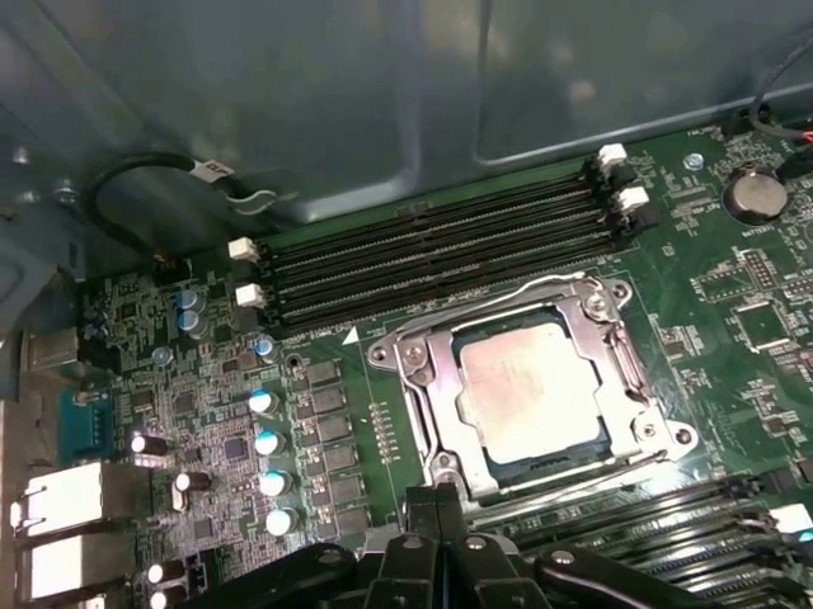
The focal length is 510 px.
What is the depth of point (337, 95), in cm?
15.6
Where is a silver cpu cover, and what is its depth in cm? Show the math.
Position in the image: (543, 387)
Edges: (412, 431), (637, 358)
Apparent span = sqrt((637 - 412)**2 + (431 - 358)**2) = 237 px
Physical span ~ 8.3 cm
Depth = focal length * physical span / apparent span = 510 * 8.3 / 237 = 17.9 cm
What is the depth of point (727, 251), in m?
0.195
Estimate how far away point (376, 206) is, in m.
0.212
